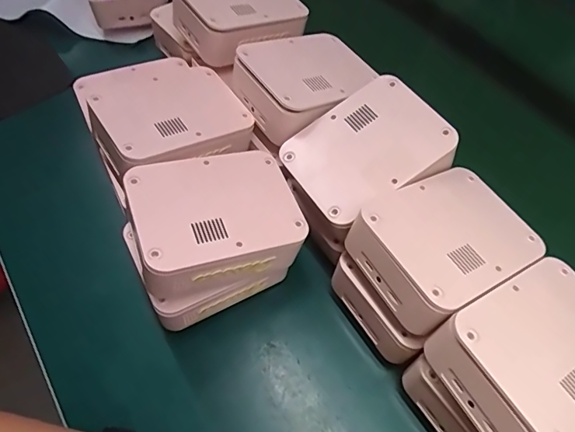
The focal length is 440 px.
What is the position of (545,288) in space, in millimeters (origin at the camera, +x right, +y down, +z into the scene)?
(181, 51, 306)

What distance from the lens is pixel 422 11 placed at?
640 mm

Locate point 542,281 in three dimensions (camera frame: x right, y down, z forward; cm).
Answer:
(18.1, 4.7, 31.0)

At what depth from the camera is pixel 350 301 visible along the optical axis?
0.38 meters

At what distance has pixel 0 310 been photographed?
1041mm

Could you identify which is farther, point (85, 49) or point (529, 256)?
point (85, 49)

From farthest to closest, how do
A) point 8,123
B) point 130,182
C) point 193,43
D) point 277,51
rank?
point 8,123 > point 193,43 > point 277,51 > point 130,182

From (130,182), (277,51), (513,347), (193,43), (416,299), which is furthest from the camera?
(193,43)

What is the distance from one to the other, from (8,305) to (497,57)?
1.13m

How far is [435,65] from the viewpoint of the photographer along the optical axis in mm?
575

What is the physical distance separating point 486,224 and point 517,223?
30 mm

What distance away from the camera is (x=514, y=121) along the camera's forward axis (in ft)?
1.84

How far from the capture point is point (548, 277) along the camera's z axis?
31.3cm

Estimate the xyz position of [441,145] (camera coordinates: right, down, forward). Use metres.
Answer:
(0.124, -0.057, 0.351)

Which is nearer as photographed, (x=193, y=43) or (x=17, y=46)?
(x=193, y=43)

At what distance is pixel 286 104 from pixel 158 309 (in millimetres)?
199

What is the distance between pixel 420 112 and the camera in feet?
1.20

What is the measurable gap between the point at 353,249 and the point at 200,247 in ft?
0.38

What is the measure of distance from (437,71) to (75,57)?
0.49 metres

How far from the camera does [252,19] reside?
0.45m

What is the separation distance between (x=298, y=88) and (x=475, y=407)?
0.28 meters

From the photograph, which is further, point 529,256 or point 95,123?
point 95,123

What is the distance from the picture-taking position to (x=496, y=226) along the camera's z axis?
33.9 cm
